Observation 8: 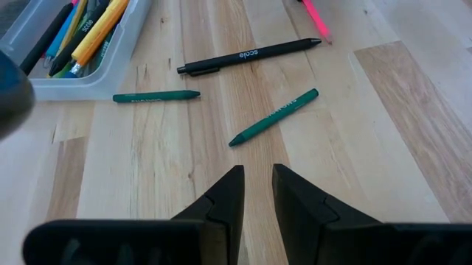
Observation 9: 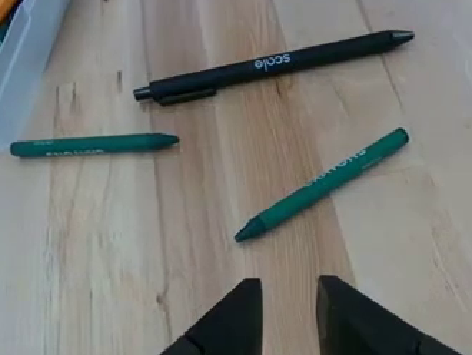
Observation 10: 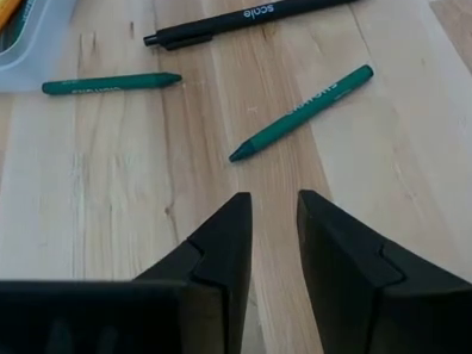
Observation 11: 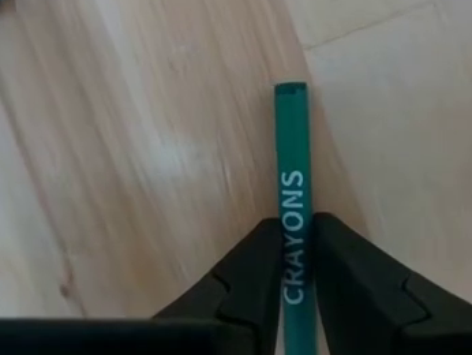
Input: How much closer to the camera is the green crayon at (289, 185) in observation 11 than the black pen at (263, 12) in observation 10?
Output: 5.5 in
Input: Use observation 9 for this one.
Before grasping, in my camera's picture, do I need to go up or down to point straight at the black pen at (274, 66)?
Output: up
